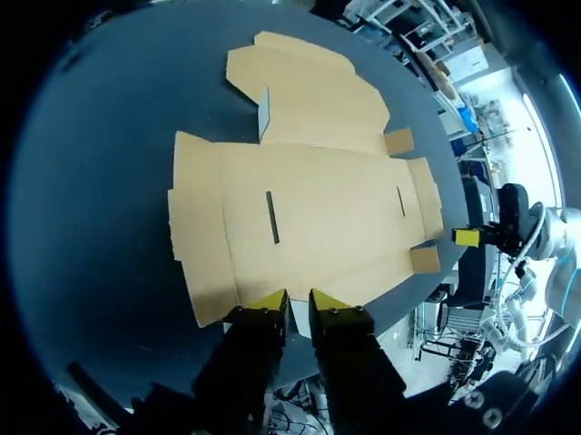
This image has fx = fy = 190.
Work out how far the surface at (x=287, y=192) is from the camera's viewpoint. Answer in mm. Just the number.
171
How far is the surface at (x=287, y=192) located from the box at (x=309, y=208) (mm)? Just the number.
26
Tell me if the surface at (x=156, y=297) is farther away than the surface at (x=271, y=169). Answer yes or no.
No.
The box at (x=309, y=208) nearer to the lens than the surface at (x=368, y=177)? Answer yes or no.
Yes.
